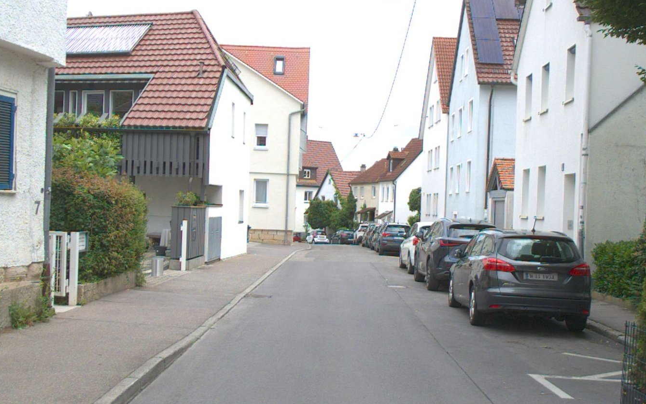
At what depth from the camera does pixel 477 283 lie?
11877 millimetres

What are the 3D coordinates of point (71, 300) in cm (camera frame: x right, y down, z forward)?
(-386, 144, 1189)

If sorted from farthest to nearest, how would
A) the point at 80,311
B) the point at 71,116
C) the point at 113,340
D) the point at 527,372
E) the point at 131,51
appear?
1. the point at 131,51
2. the point at 71,116
3. the point at 80,311
4. the point at 113,340
5. the point at 527,372

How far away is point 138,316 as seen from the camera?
36.8 feet

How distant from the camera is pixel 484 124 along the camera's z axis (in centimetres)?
3503

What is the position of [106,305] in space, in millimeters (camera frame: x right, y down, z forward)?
(-3380, 1551, 12132)

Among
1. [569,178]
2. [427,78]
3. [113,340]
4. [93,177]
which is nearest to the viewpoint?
[113,340]

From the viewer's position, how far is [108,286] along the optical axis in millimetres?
13231

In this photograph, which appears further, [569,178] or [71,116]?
[71,116]

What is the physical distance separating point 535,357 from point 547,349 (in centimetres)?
95

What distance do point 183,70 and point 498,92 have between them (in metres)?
15.9

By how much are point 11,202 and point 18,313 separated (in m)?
1.29

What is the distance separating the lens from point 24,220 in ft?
31.6

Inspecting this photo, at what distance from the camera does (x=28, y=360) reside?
7163 millimetres

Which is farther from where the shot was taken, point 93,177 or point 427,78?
point 427,78

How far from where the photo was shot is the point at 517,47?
2220 cm

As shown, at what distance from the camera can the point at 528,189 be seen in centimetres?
2168

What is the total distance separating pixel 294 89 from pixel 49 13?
39655mm

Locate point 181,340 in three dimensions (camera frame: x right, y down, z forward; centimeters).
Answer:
(-170, 158, 932)

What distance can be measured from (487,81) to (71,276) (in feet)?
85.5

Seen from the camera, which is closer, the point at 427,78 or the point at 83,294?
the point at 83,294

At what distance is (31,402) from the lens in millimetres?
5640

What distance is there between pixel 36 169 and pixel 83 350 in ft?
9.67
